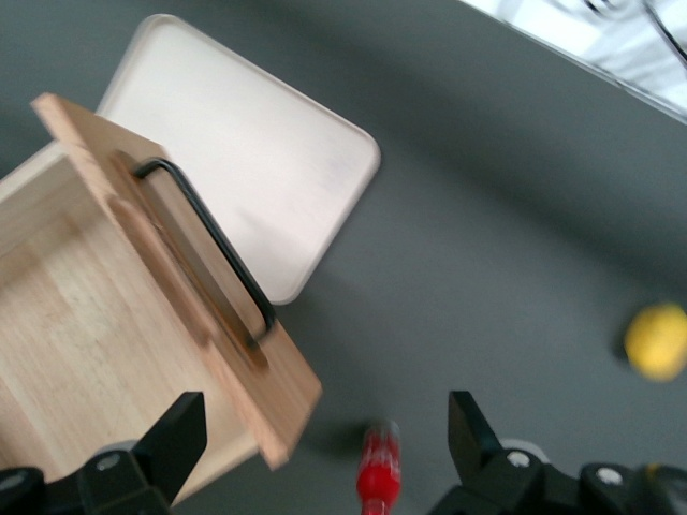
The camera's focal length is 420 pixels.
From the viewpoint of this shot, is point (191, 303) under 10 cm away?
nope
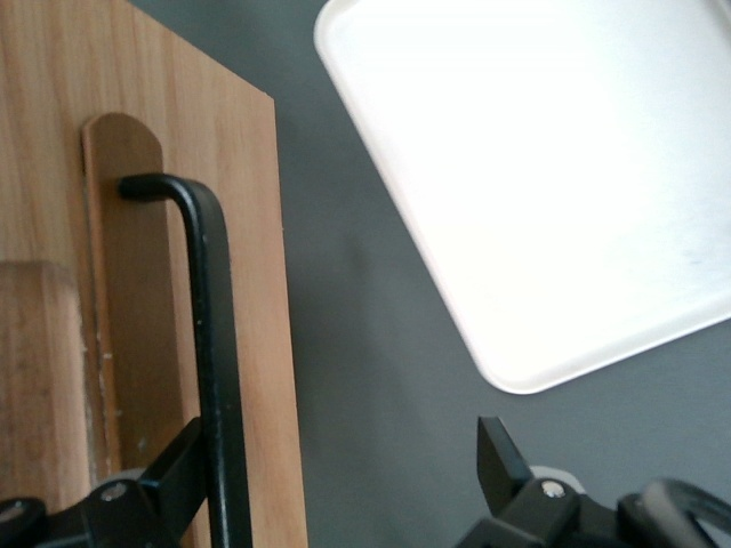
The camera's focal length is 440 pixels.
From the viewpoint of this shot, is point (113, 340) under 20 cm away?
yep
